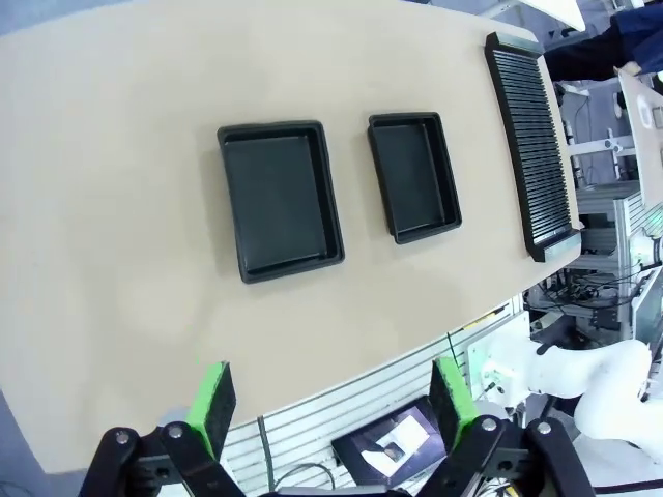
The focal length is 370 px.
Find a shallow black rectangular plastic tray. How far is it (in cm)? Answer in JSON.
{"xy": [277, 163], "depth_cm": 47.2}
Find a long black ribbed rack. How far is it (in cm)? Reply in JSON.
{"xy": [549, 232], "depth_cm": 71.3}
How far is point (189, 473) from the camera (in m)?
0.081
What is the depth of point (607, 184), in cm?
187.0
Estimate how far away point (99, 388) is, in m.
0.381
